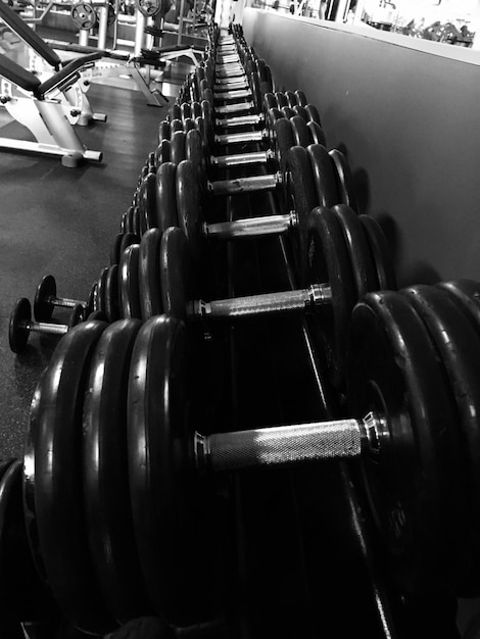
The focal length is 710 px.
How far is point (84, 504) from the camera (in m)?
0.48
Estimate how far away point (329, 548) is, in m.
0.70
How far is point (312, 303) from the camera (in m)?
0.81
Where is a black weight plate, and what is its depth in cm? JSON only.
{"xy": [65, 480], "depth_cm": 48.1}
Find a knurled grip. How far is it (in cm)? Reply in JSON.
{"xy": [284, 444], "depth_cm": 60.0}
